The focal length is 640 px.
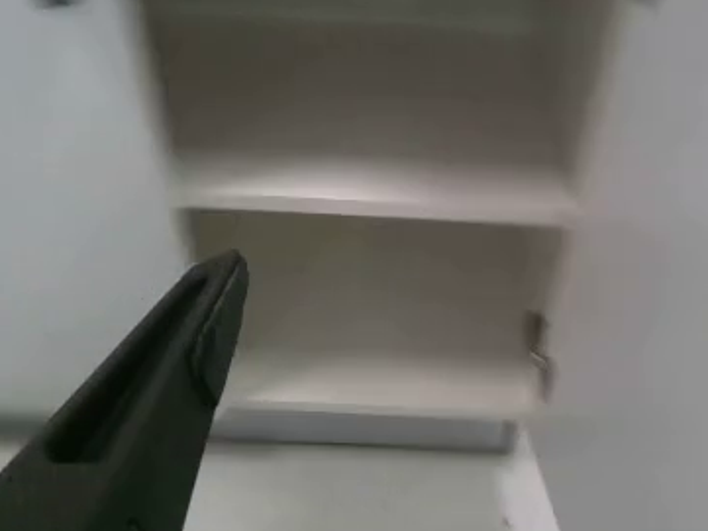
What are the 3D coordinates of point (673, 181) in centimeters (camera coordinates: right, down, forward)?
(20.9, -5.6, 39.3)

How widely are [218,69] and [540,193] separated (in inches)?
16.84

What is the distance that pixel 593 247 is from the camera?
52.7cm

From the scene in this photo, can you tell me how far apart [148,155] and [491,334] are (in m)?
0.46

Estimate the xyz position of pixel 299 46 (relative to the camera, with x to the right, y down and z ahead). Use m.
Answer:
(-0.068, -0.282, 0.843)

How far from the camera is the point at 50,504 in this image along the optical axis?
0.239 feet

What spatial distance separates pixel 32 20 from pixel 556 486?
24.34 inches

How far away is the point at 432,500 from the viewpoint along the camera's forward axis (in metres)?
0.78

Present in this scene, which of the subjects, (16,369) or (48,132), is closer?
(48,132)

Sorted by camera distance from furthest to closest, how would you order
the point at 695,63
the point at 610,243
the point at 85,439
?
1. the point at 610,243
2. the point at 695,63
3. the point at 85,439

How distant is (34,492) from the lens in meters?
0.07

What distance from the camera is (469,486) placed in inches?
31.07

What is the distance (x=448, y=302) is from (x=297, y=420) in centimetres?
25.0

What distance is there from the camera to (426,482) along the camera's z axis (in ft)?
2.62

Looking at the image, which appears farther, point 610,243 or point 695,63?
point 610,243

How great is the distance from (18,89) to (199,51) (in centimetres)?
32.4

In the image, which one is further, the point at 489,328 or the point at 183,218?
the point at 489,328

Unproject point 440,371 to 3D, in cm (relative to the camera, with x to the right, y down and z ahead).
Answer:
(10.6, 13.0, 76.9)

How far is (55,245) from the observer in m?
0.64

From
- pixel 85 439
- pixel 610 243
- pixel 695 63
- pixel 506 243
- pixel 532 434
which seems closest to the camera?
pixel 85 439

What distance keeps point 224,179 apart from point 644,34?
1.244 feet

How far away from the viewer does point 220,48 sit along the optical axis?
33.01 inches

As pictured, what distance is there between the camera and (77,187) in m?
0.59
